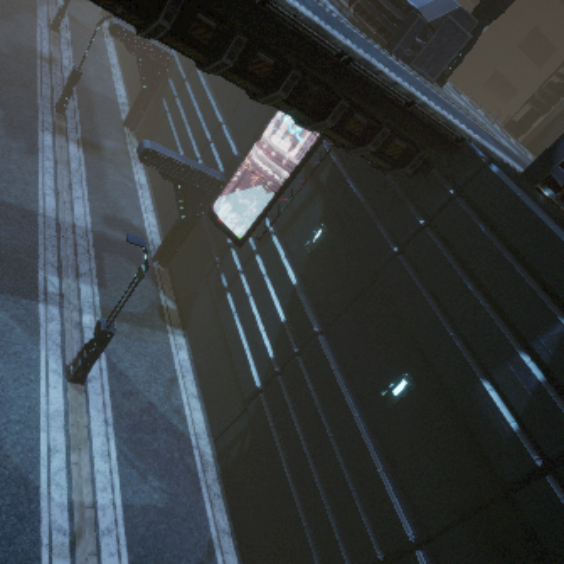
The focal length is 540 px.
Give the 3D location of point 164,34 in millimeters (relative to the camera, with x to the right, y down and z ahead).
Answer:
(-2156, -4408, 9805)

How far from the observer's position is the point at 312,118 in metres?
12.0

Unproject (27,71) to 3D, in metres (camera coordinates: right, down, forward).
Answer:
(-13.96, -11.43, 28.97)

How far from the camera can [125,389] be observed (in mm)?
17182

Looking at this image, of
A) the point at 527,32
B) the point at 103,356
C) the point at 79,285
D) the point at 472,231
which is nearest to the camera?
the point at 472,231

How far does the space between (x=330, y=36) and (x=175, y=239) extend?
14708 mm

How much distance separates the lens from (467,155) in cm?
1313

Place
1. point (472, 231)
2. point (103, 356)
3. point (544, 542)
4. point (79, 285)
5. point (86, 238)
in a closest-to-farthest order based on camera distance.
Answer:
point (544, 542)
point (472, 231)
point (103, 356)
point (79, 285)
point (86, 238)

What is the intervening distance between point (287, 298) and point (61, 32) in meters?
29.8

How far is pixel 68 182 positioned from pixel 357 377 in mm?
16624

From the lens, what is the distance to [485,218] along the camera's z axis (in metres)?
12.4

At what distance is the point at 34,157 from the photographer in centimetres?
2353

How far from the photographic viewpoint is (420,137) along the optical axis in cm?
1279

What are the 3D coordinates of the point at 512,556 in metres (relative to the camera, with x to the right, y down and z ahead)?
(4.19, 5.06, 10.03)

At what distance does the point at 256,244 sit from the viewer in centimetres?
1909

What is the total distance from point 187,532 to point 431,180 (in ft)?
37.9

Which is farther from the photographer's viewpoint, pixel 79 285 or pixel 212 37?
pixel 79 285

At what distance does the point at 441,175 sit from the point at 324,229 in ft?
12.9

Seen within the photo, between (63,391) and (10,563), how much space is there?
208 inches

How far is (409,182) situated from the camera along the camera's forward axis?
14233 millimetres

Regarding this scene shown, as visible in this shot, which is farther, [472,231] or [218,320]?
[218,320]

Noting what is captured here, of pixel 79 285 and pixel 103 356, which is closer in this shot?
pixel 103 356

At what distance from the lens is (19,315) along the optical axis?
16596mm
